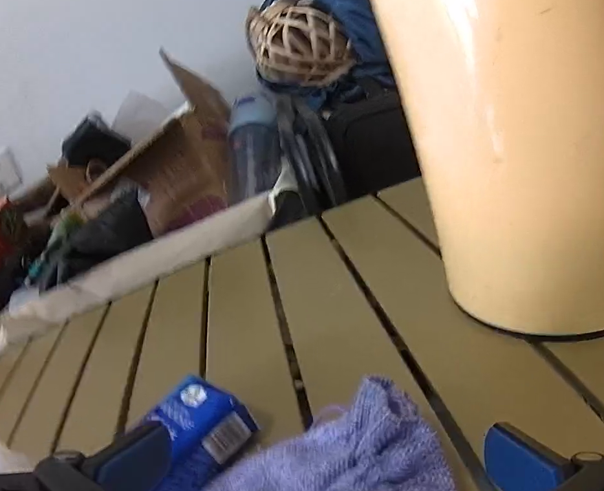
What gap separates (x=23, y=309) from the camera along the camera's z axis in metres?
0.526

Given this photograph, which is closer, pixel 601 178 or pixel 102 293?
pixel 601 178

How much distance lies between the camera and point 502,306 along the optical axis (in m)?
0.221

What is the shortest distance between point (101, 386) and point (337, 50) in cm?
70.1

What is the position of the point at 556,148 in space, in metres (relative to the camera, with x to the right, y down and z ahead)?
(0.101, -0.042, 0.172)

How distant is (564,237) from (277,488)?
0.159 meters

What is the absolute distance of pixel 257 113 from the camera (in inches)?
25.23

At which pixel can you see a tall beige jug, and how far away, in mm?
(529, 105), 169 mm

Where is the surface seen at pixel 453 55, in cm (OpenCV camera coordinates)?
(6.0, -7.9, 17.9)

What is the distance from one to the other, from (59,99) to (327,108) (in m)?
0.583

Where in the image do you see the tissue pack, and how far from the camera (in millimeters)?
(200,429), 205 millimeters

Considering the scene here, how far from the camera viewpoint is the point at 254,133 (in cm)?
62.7

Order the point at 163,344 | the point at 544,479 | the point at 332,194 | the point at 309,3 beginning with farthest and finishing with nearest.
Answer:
1. the point at 309,3
2. the point at 332,194
3. the point at 163,344
4. the point at 544,479

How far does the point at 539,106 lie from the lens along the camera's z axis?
16.7cm

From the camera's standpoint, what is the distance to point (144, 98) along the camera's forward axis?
2.762 feet

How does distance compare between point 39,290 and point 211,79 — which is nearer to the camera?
point 39,290

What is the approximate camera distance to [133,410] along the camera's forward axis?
11.33 inches

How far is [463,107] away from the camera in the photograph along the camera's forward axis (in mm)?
188

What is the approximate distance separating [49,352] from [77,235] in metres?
0.151
